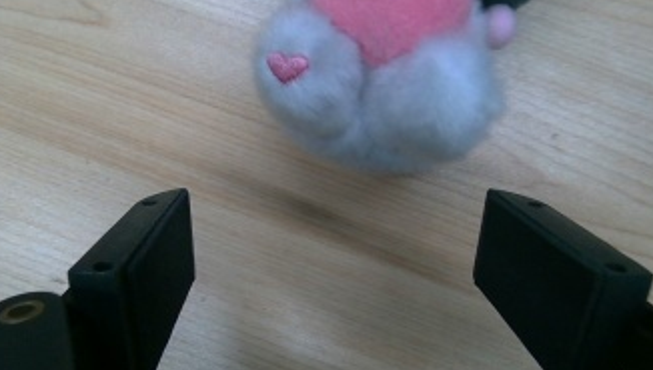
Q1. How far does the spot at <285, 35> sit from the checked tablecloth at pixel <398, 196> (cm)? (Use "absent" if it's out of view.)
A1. absent

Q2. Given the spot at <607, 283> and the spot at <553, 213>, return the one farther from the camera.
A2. The spot at <553, 213> is the farther one.

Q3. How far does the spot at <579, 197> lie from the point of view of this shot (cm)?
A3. Approximately 13.2 centimetres.

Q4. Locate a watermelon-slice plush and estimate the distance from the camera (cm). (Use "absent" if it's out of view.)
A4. absent

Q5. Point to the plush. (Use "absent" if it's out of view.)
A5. <391, 57>

